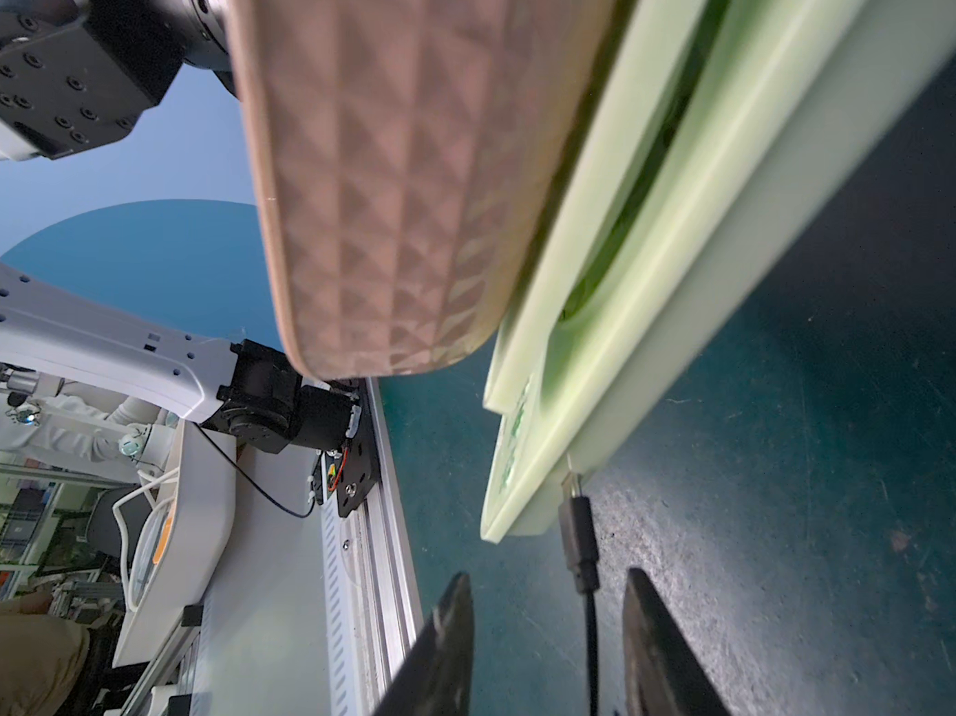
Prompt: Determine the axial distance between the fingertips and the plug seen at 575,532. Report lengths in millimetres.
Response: About 7 millimetres.

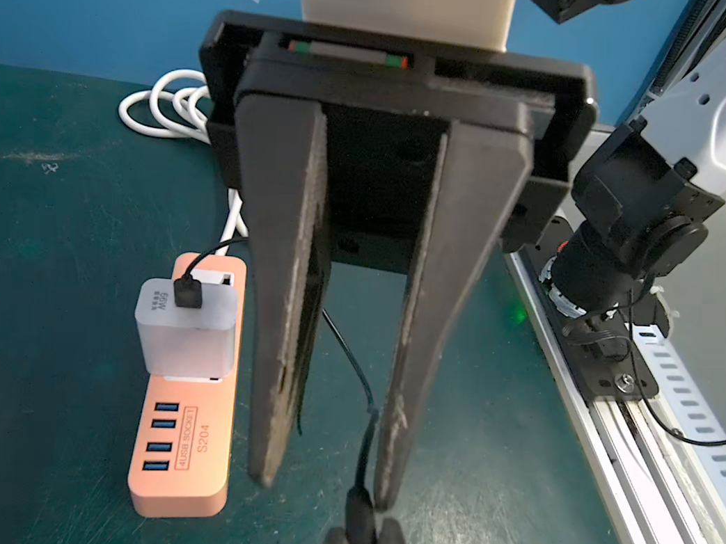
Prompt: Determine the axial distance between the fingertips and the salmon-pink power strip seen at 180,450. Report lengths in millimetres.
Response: About 118 millimetres.

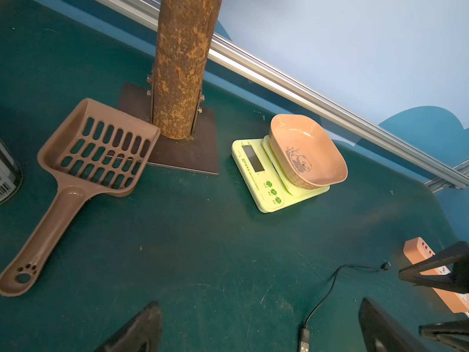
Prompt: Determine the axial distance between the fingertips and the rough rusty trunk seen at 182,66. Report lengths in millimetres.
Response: About 186 millimetres.

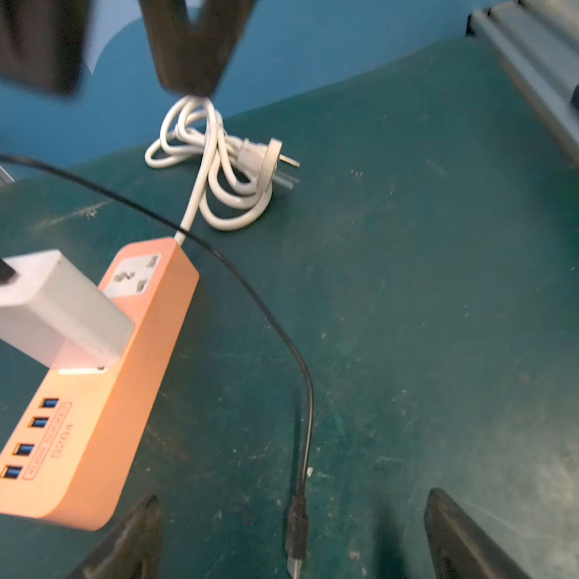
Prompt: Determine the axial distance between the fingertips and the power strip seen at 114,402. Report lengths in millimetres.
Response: About 55 millimetres.

